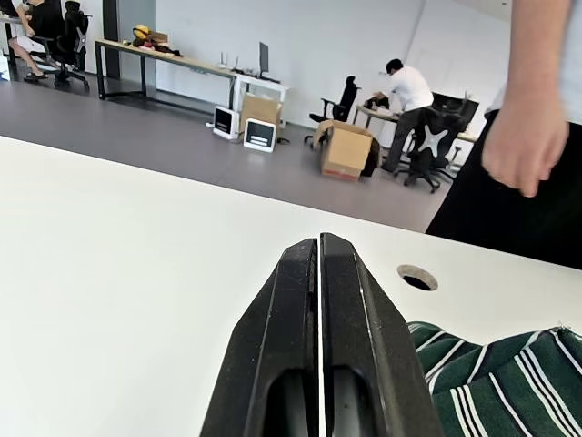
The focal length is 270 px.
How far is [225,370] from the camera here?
0.055 m

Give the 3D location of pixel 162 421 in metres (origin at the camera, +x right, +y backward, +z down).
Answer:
(-0.087, -0.175, 0.120)

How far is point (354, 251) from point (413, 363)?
3.2 centimetres

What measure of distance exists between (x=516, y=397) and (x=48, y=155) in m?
0.620

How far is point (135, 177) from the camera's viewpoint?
41.9 cm

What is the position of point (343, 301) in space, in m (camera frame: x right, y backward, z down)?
(0.010, -0.063, 0.016)

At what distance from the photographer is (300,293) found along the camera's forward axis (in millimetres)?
67

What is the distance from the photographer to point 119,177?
408 mm

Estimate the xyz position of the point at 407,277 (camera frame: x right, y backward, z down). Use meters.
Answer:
(0.152, -0.384, 0.060)

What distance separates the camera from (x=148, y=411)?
178mm

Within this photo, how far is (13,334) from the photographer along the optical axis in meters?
0.194

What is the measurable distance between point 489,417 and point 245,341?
22.0cm

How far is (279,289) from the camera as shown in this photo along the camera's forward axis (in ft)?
0.223

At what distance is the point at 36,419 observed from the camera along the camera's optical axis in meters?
0.156

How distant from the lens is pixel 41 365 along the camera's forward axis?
182mm

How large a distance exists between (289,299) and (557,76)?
0.488m
